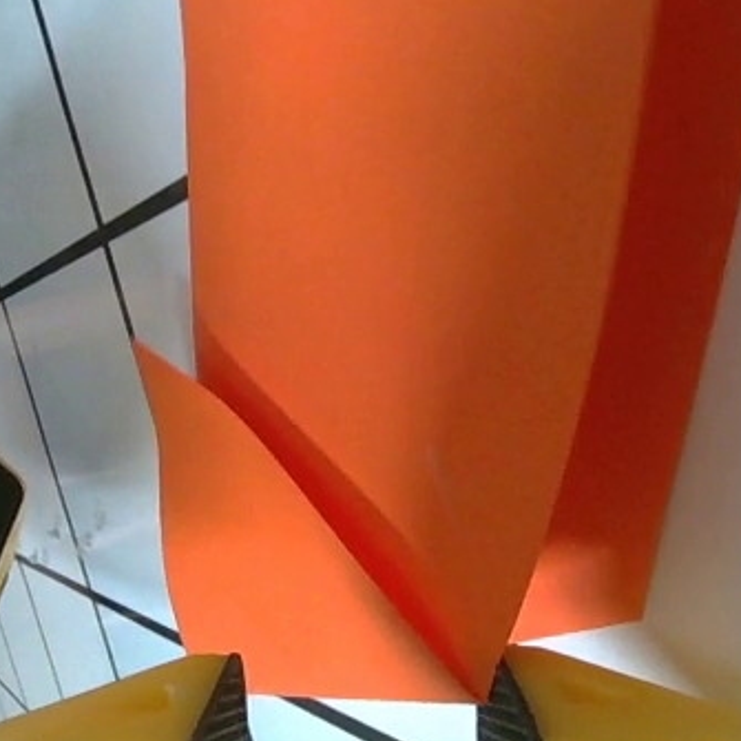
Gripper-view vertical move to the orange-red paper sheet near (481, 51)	Up
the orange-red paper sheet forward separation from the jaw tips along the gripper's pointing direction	2.5 centimeters
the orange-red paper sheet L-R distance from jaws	1.2 centimeters to the right
